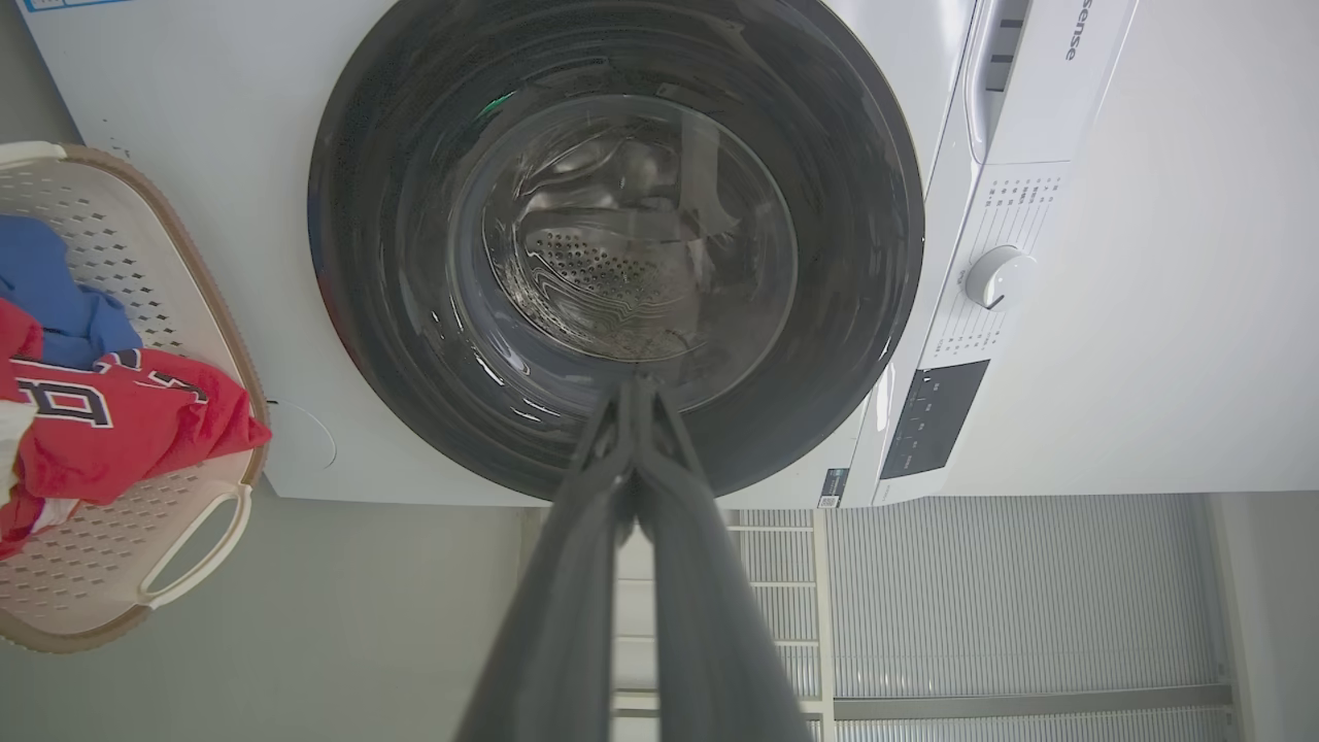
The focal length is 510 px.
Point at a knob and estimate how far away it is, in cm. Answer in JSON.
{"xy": [996, 276], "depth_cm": 44.1}
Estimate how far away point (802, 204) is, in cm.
39.9
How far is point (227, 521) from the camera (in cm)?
48.5
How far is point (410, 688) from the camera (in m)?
1.01
